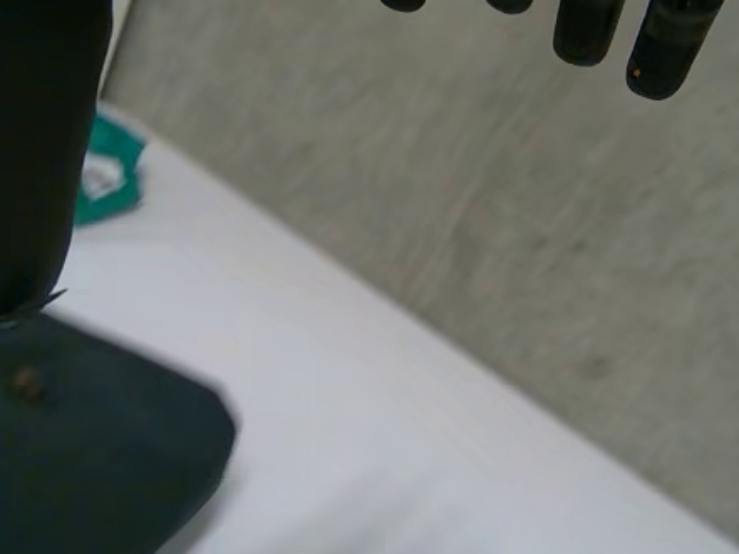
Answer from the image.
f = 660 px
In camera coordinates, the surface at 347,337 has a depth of 64 centimeters.
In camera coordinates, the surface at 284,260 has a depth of 74 centimeters.
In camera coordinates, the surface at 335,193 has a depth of 80 centimeters.
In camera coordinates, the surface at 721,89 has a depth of 59 centimeters.
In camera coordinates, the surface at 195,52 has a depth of 88 centimeters.
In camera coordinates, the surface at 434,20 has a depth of 71 centimeters.
